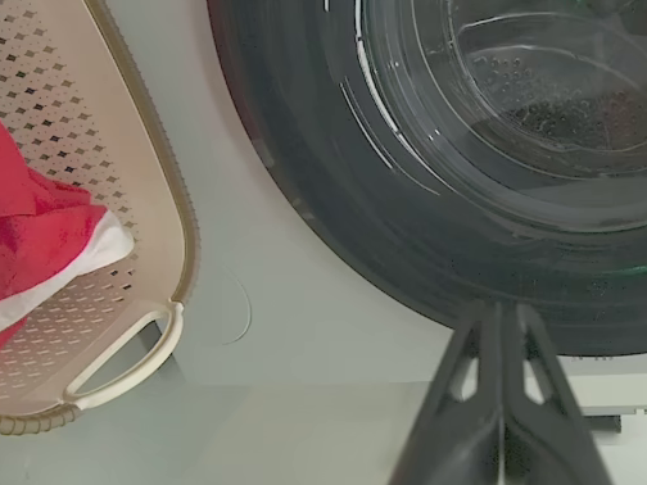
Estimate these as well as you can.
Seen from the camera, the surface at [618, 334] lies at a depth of 420 millimeters.
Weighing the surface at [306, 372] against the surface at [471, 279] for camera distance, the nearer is the surface at [471, 279].
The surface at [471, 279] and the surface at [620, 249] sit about 108 millimeters from each other.
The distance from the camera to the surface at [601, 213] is 427 millimeters.
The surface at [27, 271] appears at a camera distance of 409 millimeters.
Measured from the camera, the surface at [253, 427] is 767 millimeters away.
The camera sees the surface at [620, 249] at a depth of 405 millimeters.
